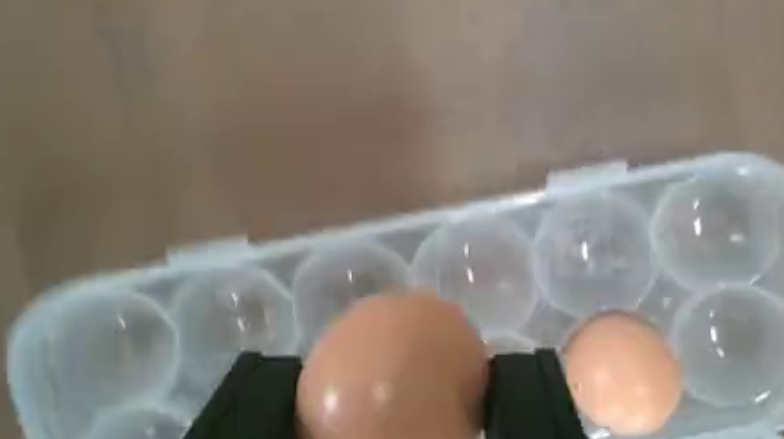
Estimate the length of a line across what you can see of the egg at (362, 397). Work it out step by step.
Actual size: about 3.3 cm
Endpoints: (296, 397), (483, 397)
Size in pixels = 483 - 296 = 187 px
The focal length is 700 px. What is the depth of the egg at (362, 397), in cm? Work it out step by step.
Depth = focal length * actual size / size in pixels = 700 * 3.3 / 187 = 12.4 cm
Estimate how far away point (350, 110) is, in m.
0.287
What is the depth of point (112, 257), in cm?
29.0
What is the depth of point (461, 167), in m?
0.290
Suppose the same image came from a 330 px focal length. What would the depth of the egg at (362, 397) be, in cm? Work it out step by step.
Depth = focal length * actual size / size in pixels = 330 * 3.3 / 187 = 5.8 cm
